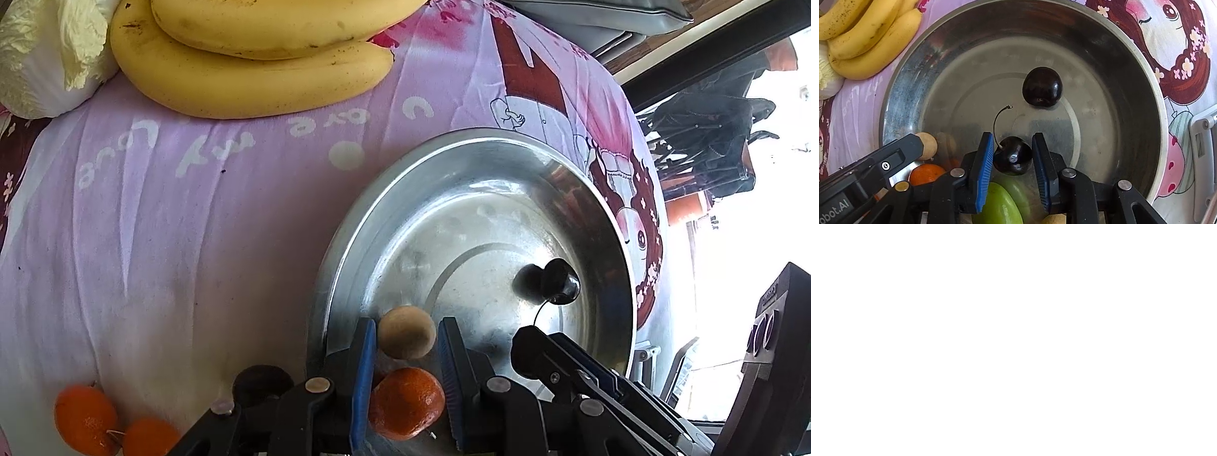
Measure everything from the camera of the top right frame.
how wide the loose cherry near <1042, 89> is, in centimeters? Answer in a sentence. Measured across, the loose cherry near <1042, 89> comes to 2.9 cm.
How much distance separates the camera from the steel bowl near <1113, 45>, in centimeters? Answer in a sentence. The camera sees the steel bowl near <1113, 45> at a depth of 11.9 cm.
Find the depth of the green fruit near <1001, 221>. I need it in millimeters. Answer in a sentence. The camera is separated from the green fruit near <1001, 221> by 103 mm.
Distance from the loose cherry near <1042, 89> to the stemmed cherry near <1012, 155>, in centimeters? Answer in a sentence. The distance of the stemmed cherry near <1012, 155> from the loose cherry near <1042, 89> is about 5.0 cm.
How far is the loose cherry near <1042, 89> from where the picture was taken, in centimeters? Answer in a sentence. From where the picture was taken, the loose cherry near <1042, 89> is about 12.6 cm away.
